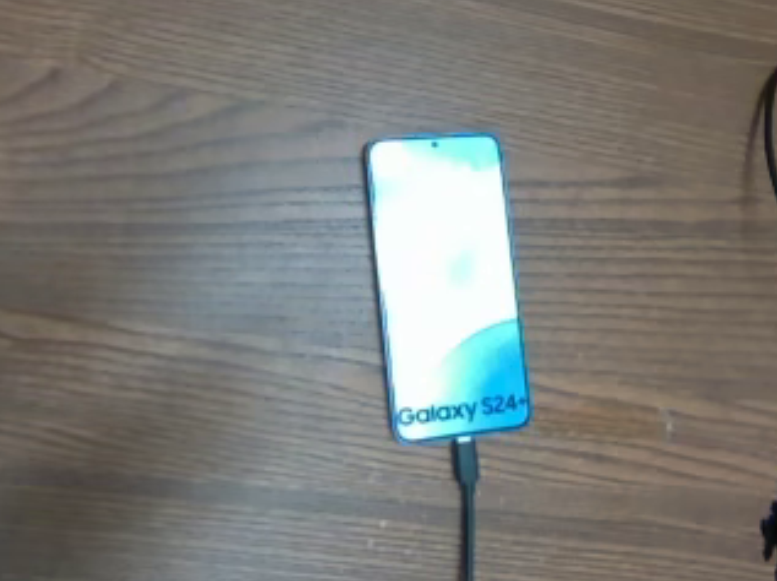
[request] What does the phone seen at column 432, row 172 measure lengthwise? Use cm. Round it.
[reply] 16 centimeters, roughly.
